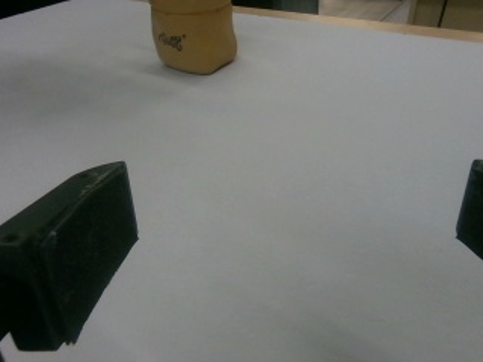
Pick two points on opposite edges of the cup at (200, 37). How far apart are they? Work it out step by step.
Actual size: about 8.1 cm
Endpoints: (153, 37), (234, 37)
Size in pixels = 234 - 153 = 81 px
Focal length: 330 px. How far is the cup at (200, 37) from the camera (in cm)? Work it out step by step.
Depth = focal length * actual size / size in pixels = 330 * 8.1 / 81 = 33.0 cm
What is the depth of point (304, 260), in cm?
16.0
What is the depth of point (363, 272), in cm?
15.2
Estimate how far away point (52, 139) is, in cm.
25.8
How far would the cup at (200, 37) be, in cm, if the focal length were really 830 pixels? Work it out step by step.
Depth = focal length * actual size / size in pixels = 830 * 8.1 / 81 = 83.0 cm
